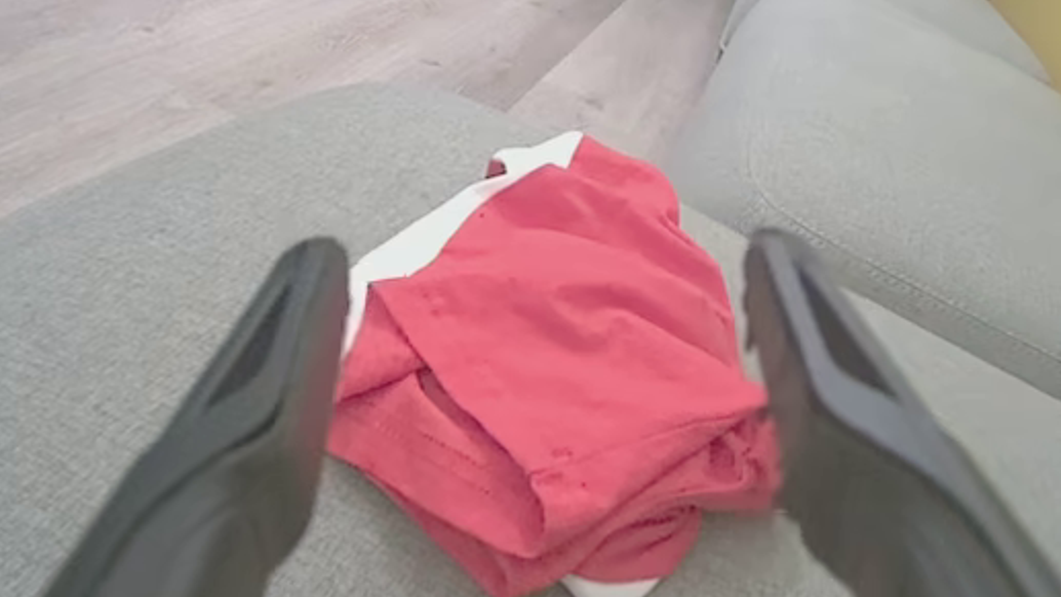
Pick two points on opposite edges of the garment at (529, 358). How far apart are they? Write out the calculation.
Real span ~ 14.8 cm
Edge pixels: (427, 216), (676, 562)
Span in pixels = sqrt((676 - 427)**2 + (562 - 216)**2) = 426 px
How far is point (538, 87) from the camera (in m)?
1.689
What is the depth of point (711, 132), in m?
0.927
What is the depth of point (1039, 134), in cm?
115.2
